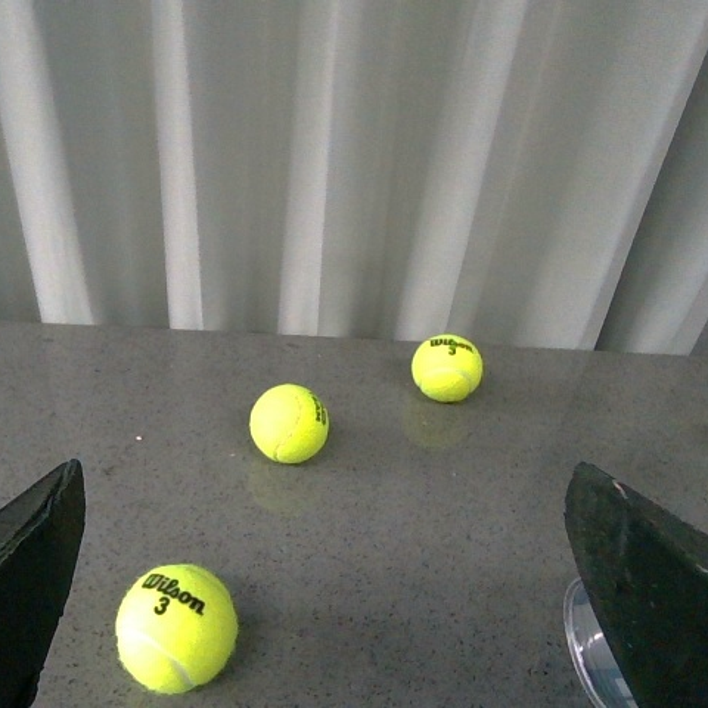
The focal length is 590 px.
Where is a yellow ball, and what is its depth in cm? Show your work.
Pixel: (176, 620)
Opposite edges: (115, 629), (236, 629)
Span in the image = 236 - 115 = 121 px
Real span ~ 6.6 cm
Depth = focal length * real span / span in the image = 590 * 6.6 / 121 = 32.2 cm
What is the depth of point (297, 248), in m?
0.656
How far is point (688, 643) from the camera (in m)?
0.075
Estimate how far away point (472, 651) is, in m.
0.369
